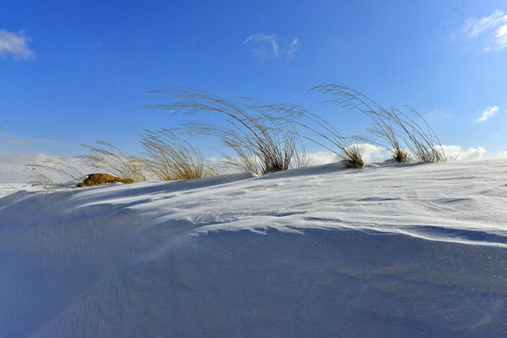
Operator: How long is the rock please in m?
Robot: About 0.42 m
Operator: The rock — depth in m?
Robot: About 3.46 m
